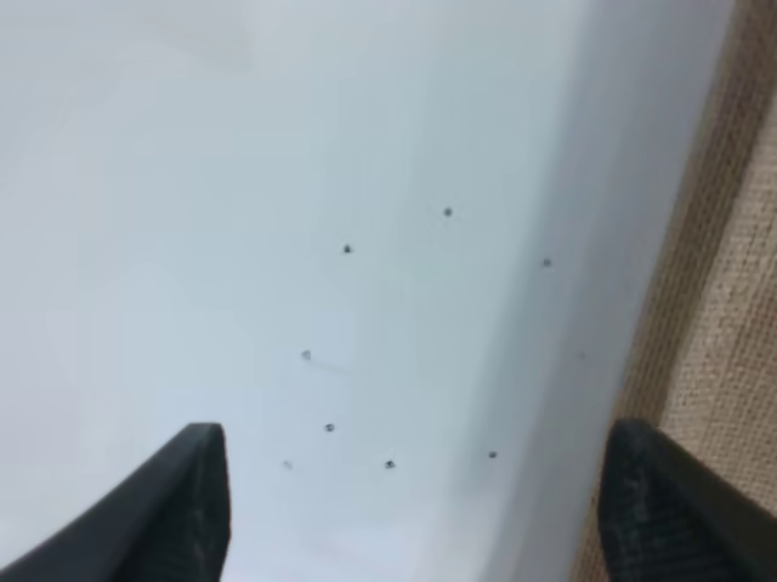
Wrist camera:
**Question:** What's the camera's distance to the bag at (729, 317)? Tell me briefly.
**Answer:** Around 19.0cm.

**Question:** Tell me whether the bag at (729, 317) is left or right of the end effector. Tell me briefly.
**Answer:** right

